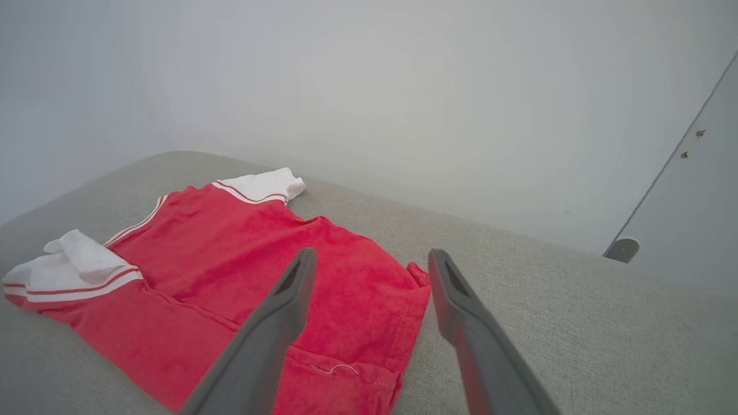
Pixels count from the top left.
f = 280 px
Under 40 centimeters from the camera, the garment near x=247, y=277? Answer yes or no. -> Yes
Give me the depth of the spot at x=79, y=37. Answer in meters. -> Roughly 0.781 meters
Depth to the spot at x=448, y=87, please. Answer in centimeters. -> Roughly 50.5 centimeters
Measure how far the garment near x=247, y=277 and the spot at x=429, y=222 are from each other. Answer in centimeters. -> Roughly 24.5 centimeters
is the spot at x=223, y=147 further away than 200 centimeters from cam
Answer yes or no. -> No
